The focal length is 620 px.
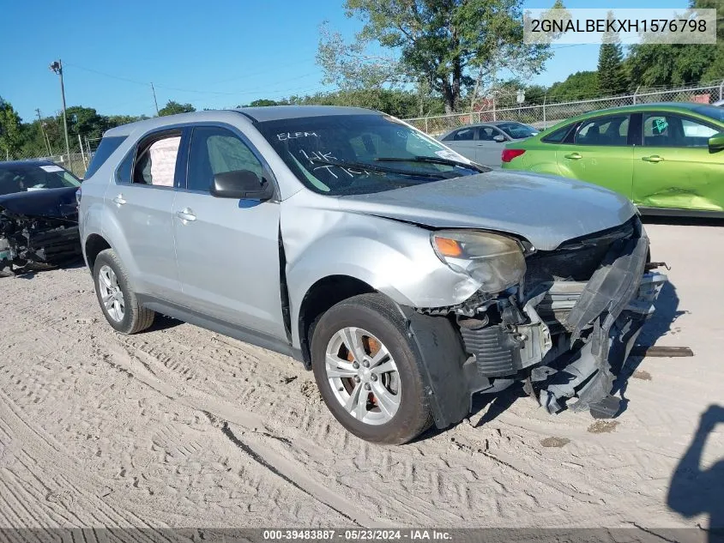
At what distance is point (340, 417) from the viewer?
11.8ft

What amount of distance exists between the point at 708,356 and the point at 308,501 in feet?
9.47

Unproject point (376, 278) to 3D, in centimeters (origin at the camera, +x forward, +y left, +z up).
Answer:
(319, -7, -4)

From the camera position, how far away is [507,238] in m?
3.15

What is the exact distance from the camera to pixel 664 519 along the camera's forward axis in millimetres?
2675

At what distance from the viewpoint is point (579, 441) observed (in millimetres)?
3356

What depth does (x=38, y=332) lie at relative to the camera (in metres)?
6.41

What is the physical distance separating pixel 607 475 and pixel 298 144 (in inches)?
106

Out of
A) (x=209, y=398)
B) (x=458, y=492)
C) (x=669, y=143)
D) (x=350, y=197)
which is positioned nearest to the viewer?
(x=458, y=492)

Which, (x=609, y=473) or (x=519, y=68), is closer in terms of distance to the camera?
(x=609, y=473)

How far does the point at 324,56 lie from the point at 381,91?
13.2 feet

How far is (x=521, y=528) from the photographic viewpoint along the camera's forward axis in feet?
8.93

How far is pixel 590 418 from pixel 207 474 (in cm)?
221

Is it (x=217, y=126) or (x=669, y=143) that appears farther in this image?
(x=669, y=143)

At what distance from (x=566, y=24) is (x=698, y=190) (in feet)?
99.2

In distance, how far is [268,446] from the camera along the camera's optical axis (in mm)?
3662

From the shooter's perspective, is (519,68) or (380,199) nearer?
(380,199)

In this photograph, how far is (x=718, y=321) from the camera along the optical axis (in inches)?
188

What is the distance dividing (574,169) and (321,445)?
19.9 ft

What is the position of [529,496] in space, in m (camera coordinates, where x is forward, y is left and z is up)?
(2.94, -0.80, -1.07)

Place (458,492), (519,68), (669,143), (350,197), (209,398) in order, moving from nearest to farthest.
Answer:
(458,492) < (350,197) < (209,398) < (669,143) < (519,68)

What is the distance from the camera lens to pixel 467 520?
111 inches

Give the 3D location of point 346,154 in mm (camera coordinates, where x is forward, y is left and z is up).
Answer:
(4172, 107, 787)
